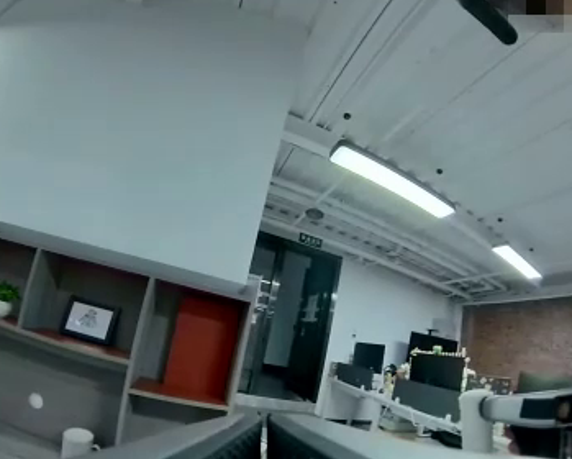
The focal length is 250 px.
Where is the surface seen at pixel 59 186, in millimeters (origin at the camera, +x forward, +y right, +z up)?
(639, -725, 185)

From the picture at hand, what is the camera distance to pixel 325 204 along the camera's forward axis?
294.7 centimetres

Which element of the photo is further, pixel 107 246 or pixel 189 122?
pixel 189 122

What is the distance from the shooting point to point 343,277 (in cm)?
403.3

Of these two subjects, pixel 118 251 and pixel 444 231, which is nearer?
pixel 118 251

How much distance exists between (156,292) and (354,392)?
3.048m

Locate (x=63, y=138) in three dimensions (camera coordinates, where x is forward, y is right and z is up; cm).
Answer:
(69.4, -77.2, 37.5)

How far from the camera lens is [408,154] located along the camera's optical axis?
2212 mm

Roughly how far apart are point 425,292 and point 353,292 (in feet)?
5.496

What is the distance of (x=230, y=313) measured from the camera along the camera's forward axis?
25.91 inches

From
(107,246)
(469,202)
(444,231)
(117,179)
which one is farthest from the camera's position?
(444,231)

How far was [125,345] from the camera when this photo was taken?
0.554 meters

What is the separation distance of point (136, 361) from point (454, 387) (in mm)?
2341

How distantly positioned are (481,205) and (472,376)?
181.9 cm

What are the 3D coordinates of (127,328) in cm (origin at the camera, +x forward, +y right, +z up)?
(57.3, -45.0, -26.3)

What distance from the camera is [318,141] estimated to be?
2119mm

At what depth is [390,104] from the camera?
5.927 feet

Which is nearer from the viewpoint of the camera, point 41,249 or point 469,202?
point 41,249

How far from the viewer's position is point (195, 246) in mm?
735

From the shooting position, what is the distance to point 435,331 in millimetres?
4208

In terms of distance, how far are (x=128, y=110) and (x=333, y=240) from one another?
3221 millimetres

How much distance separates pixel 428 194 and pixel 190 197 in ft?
5.999

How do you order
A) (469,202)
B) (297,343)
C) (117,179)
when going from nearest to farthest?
1. (117,179)
2. (469,202)
3. (297,343)
